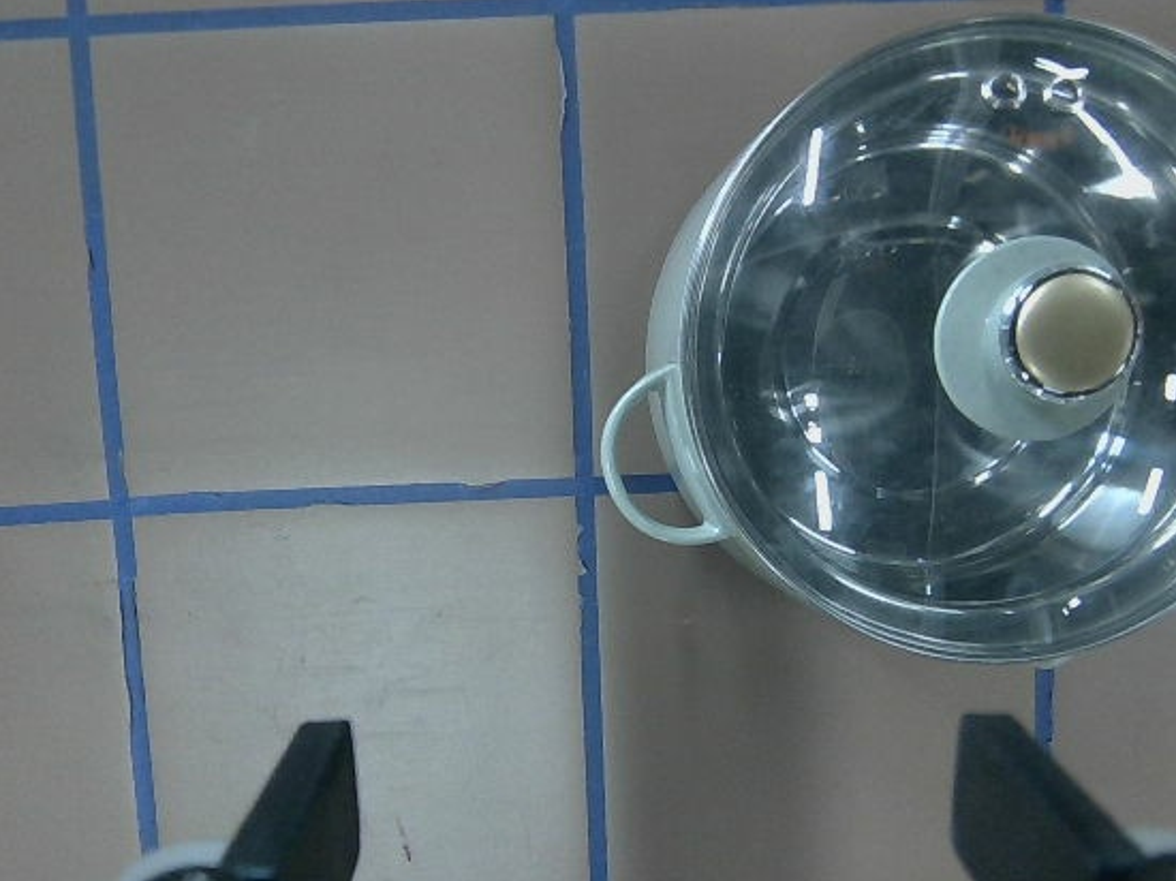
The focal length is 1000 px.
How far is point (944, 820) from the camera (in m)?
0.532
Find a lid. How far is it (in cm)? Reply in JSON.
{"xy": [965, 347], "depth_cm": 33.7}
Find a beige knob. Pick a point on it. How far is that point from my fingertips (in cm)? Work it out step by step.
Where the fingertips would meet: at (653, 746), depth ~ 15.9 cm
Beige knob: at (1074, 323), depth ~ 31.7 cm
Forward = object depth - fingertip depth = 31.7 - 15.9 = 15.8 cm
Right of the fingertips ~ 14.5 cm
Down from the fingertips ~ -9.6 cm
Distance = sqrt(forward**2 + right**2 + down**2) = sqrt(15.8**2 + 14.5**2 + (-9.6)**2) = 23.5 cm
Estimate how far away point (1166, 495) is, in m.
0.403
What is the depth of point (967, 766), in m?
0.141
